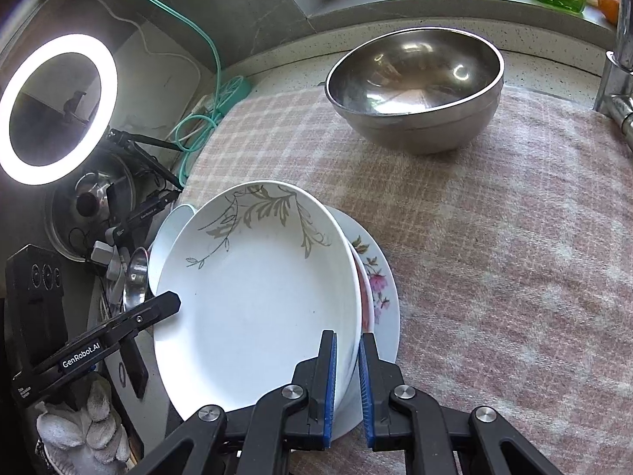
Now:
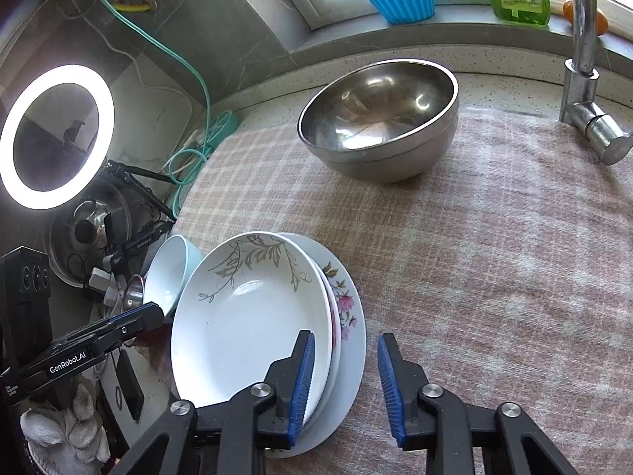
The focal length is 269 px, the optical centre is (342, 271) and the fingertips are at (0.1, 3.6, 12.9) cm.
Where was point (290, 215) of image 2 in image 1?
[311, 183]
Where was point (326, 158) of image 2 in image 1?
[358, 122]
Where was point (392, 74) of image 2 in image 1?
[430, 41]
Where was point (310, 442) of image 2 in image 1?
[335, 434]
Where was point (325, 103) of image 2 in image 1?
[354, 65]
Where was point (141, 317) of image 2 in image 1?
[156, 304]
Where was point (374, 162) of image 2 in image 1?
[410, 130]
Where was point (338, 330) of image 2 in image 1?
[372, 313]
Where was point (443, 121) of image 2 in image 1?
[488, 95]
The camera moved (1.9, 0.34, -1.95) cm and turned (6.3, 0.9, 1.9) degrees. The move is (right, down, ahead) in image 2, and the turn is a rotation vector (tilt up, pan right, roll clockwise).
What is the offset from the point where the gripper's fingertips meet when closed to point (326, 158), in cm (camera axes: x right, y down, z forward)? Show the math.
In image 1: (358, 122)
Lens distortion: too large to triangulate
Depth: about 19.6 cm
Right of the camera: about -1.2 cm
Down from the camera: about -8.8 cm
Offset = (right, down, depth) - fingertips = (-1.2, -8.8, 19.6) - (0.1, 3.6, 12.9) = (-1.3, -12.4, 6.7) cm
Would closing now pinch that exact spot? no
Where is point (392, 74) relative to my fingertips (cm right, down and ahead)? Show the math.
In image 1: (430, 41)
Lens distortion: too large to triangulate
Depth: about 21.4 cm
Right of the camera: about 5.0 cm
Down from the camera: about -19.8 cm
Offset = (right, down, depth) - fingertips = (5.0, -19.8, 21.4) - (0.1, 3.6, 12.9) = (4.9, -23.4, 8.5) cm
Would closing now pinch that exact spot? no
